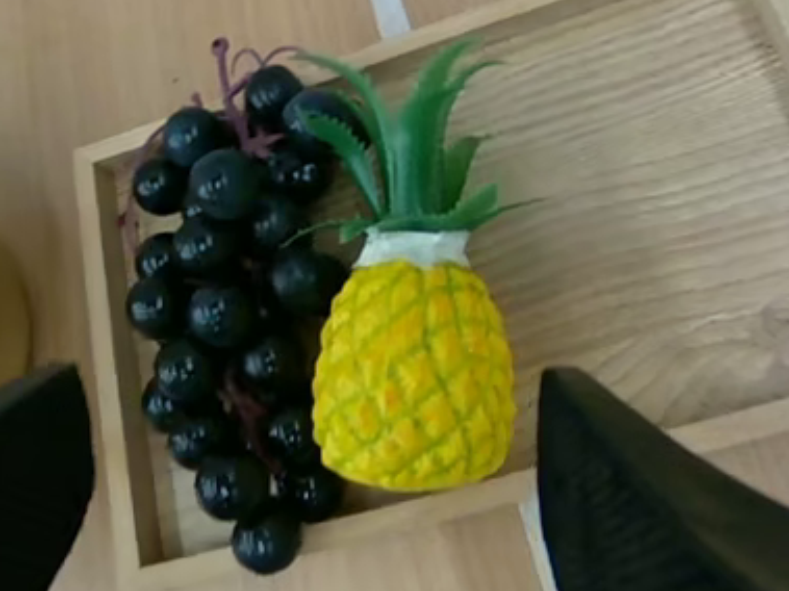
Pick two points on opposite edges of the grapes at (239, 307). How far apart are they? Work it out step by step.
Real size: about 13.8 cm
Endpoints: (227, 521), (253, 74)
Size in pixels = sqrt((253 - 227)^2 + (521 - 74)^2) = 448 px
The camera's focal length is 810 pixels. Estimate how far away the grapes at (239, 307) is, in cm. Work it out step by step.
Distance = focal length * real size / size in pixels = 810 * 13.8 / 448 = 25.0 cm
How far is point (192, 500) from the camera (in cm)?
27.2
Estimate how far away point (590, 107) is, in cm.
28.0
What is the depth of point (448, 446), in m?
0.207
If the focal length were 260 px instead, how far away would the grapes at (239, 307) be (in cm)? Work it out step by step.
Distance = focal length * real size / size in pixels = 260 * 13.8 / 448 = 8.0 cm
